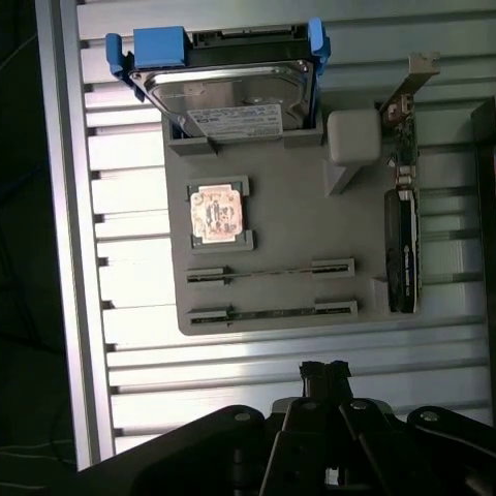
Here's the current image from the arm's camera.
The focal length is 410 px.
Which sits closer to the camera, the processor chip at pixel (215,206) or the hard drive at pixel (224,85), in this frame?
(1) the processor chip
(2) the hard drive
(2) the hard drive
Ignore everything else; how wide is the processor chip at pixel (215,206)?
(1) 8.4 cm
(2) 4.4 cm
(2) 4.4 cm
